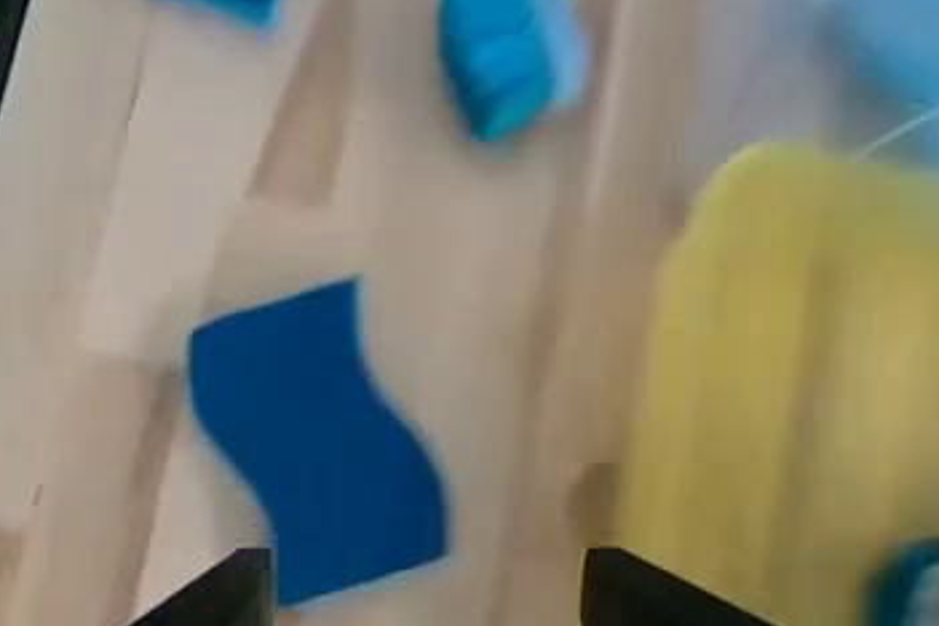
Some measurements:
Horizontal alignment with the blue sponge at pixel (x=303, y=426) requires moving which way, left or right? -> Left.
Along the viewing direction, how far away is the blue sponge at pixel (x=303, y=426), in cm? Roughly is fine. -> 31 centimeters.
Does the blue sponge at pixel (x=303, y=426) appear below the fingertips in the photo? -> No.
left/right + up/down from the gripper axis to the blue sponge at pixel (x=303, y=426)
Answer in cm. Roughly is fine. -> 3 centimeters to the left, 5 centimeters down.
